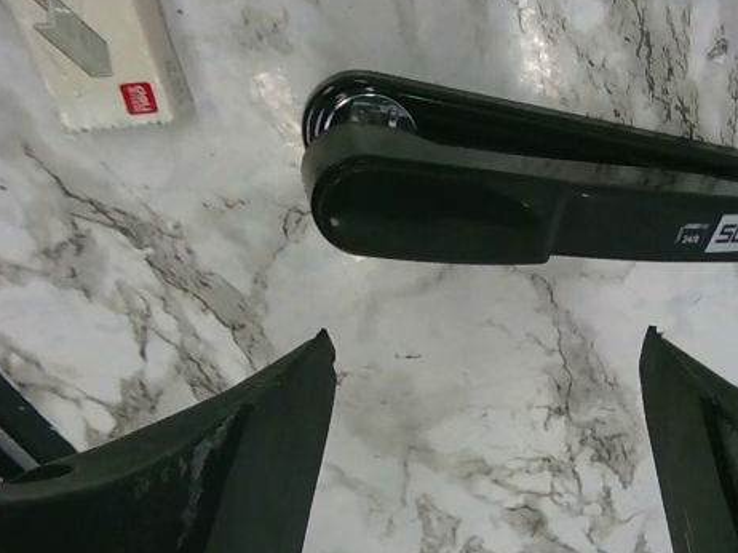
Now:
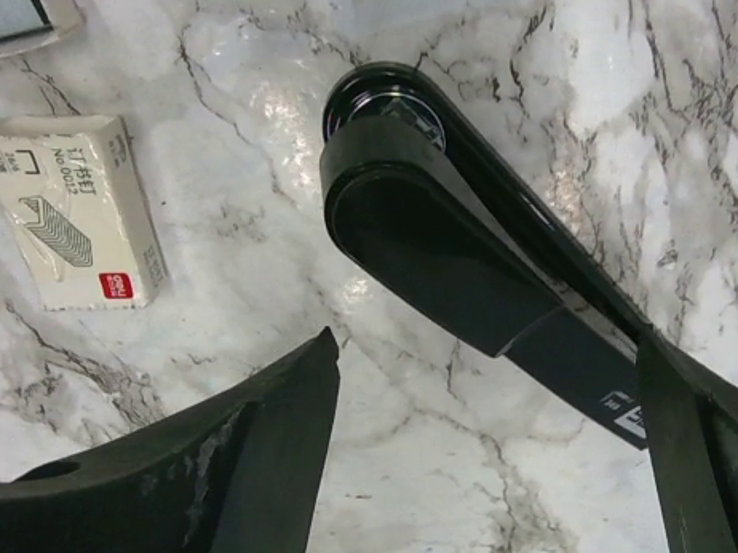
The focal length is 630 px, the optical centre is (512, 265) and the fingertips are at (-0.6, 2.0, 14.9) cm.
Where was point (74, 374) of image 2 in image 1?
[102, 228]
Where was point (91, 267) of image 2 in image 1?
[111, 77]
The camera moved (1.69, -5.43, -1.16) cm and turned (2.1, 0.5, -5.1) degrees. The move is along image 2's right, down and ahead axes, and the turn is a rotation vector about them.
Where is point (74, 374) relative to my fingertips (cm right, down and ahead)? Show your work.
Same point in image 1: (102, 228)
Lens distortion: small
Without the rotation = (102, 228) rotated by (-2.1, -0.5, 5.1) degrees = (99, 214)
Parallax in y = 214 − 374 = -160 px
Pixels from centre = 214 − 265 = -51 px
Depth = (focal length × move down − pixels from centre × move ahead) ÷ parallax = (630 × (-5.43) − (-51) × (-1.16)) ÷ (-160) = (-3420.9 − 59.16) ÷ (-160) = -3480.06 ÷ (-160) = 21.8 cm
Right of the camera ≈ -15.4 cm
Down from the camera ≈ 3.8 cm
From the fingertips = (right, down, depth) − fingertips = (-15.4, 3.8, 21.8) − (-0.6, 2.0, 14.9) = (-14.8, 1.8, 6.9) cm
Would the fingertips close on that exact spot? no
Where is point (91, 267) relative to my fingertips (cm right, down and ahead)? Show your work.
Same point in image 1: (111, 77)
Lens distortion: small
Without the rotation = (111, 77) rotated by (-2.1, -0.5, 5.1) degrees = (125, 66)
Parallax in y = 66 − 267 = -201 px
Pixels from centre = 66 − 265 = -199 px
Depth = (focal length × move down − pixels from centre × move ahead) ÷ parallax = (630 × (-5.43) − (-199) × (-1.16)) ÷ (-201) = (-3420.9 − 230.84) ÷ (-201) = -3651.74 ÷ (-201) = 18.2 cm
Right of the camera = (x − centre x) × depth ÷ focal length = (91 − 512) × 18.2 ÷ 630 = -12.2 cm
Down from the camera = (y − centre y) × depth ÷ focal length = (267 − 265) × 18.2 ÷ 630 = 0.1 cm
From the fingertips = (right, down, depth) − fingertips = (-12.2, 0.1, 18.2) − (-0.6, 2.0, 14.9) = (-11.6, -1.9, 3.3) cm
Would the fingertips close on that exact spot? no
